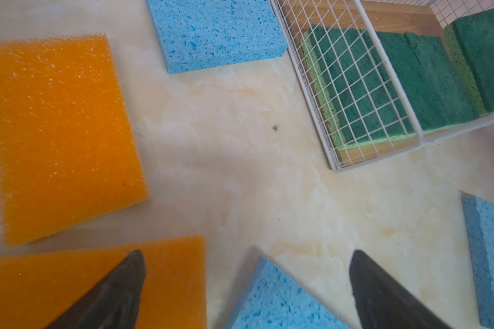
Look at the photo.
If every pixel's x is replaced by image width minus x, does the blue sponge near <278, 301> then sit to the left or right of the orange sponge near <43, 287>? left
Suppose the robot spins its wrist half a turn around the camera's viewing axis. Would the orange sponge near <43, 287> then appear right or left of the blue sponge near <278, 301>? right
